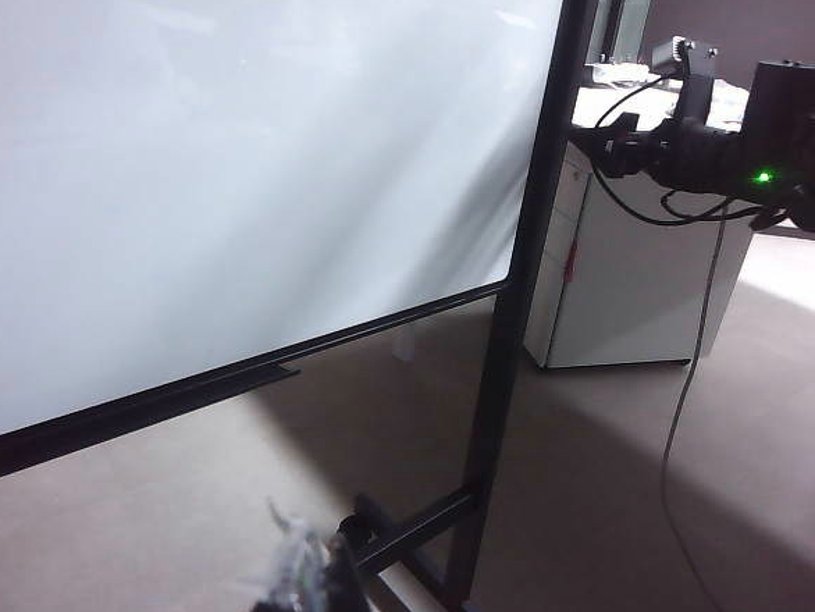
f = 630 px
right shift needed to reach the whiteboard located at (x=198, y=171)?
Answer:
no
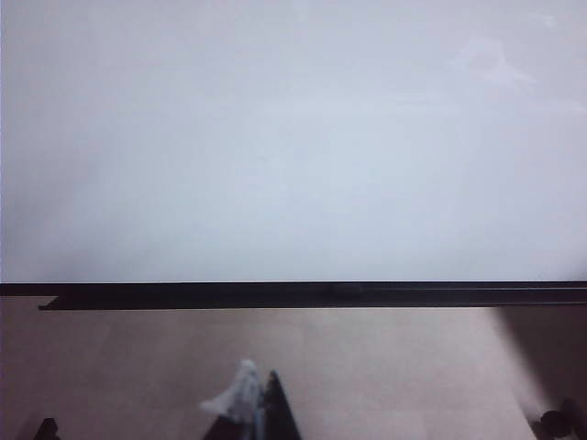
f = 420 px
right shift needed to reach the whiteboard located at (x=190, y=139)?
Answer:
no
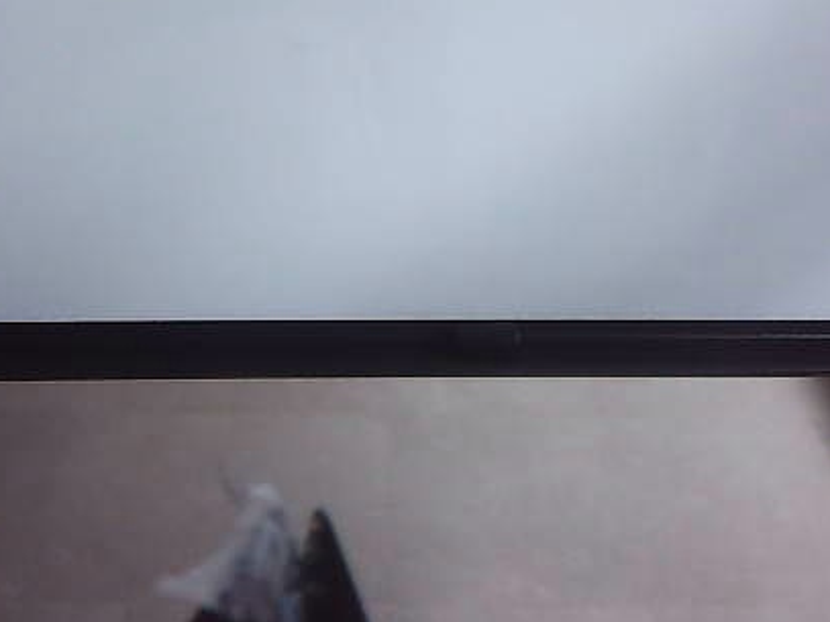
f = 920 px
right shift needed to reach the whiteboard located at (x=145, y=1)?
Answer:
no
